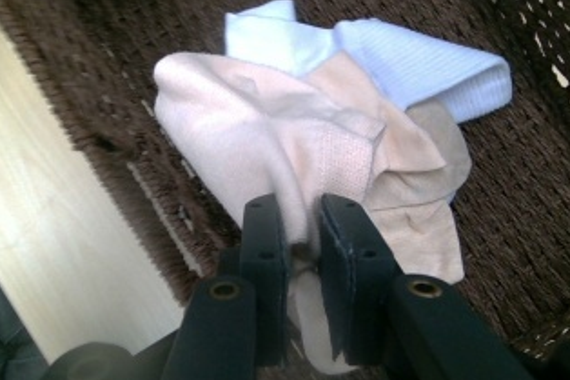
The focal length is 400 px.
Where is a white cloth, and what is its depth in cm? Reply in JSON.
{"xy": [422, 68], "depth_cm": 24.4}
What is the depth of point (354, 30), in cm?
25.6
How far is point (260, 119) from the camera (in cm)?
13.6
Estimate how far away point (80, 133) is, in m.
0.176
